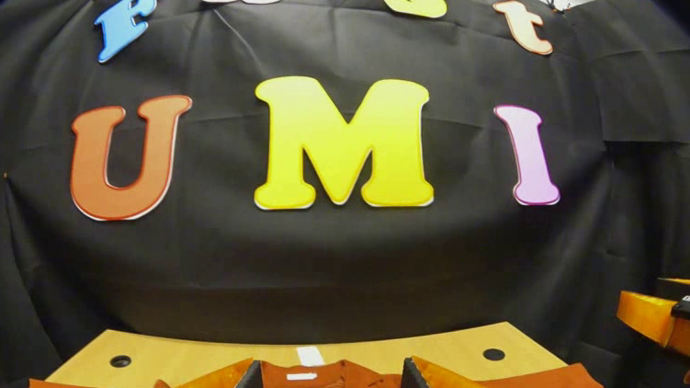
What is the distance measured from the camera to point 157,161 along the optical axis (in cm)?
51.1

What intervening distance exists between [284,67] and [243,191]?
1.026 feet

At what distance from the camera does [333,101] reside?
0.577 m

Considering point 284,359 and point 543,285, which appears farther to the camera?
point 543,285

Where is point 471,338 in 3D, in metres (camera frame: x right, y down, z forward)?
(0.315, 0.384, 0.583)

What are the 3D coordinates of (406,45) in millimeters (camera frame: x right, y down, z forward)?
(145, -413, 617)

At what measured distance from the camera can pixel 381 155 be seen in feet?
1.887

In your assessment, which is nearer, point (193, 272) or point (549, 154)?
point (193, 272)

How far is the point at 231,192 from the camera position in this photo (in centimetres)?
53.2

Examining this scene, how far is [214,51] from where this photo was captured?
0.551 m

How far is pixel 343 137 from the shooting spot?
570 mm

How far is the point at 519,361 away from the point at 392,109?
67.6 cm

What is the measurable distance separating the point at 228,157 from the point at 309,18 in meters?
0.430

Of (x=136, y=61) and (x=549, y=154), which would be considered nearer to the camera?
(x=136, y=61)

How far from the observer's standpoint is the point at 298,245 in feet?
1.779

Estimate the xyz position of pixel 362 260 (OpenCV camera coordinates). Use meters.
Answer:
(0.035, 0.146, 0.557)

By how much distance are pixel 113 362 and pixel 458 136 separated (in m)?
0.961

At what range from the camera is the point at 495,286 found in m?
0.616

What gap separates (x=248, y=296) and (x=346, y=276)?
208mm

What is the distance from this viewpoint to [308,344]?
1.894ft

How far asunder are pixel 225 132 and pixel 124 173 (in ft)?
0.800
